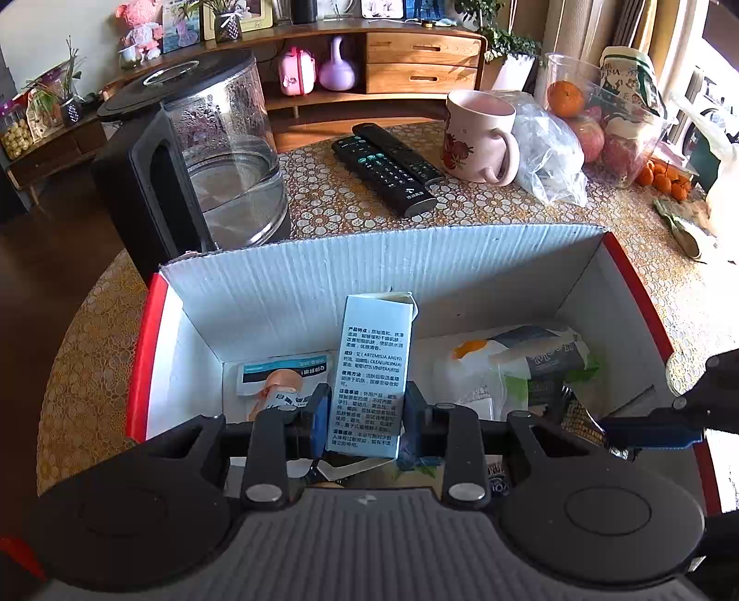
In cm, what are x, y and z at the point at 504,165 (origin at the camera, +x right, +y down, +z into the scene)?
(15.0, -15.3, 33.1)

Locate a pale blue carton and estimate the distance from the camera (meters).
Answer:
(374, 369), 0.141 meters

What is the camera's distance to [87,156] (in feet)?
3.81

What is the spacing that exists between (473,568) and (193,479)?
54 mm

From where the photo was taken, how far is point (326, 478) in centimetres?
17.6

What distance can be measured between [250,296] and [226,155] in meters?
0.11

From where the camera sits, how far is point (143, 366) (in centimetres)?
13.4

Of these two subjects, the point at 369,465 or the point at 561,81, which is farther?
the point at 561,81

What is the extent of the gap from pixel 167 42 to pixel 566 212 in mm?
1783

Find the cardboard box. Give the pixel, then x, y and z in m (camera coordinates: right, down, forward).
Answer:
(369, 264), at (0.002, -0.024, 0.187)

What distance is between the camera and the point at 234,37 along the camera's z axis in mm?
1035

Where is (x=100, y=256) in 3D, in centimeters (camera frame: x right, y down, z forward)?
(-100.4, -19.4, 101.9)

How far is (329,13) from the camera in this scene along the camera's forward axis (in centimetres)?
118.2

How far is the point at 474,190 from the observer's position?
375 millimetres

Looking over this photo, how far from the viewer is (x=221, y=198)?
0.778ft

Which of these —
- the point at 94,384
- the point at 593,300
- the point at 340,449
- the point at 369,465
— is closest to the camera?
the point at 340,449

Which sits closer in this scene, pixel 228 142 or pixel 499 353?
pixel 499 353

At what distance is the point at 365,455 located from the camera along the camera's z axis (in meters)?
0.13

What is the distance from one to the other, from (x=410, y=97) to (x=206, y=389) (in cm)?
149.7
